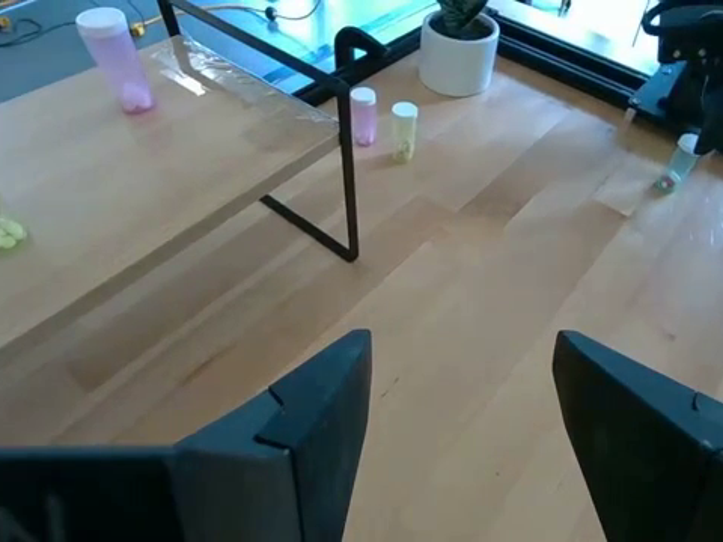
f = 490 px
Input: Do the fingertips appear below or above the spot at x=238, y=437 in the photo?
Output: above
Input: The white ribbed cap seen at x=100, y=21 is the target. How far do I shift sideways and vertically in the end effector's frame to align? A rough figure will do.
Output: left: 21 centimetres / up: 10 centimetres
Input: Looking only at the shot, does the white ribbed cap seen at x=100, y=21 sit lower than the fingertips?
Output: no
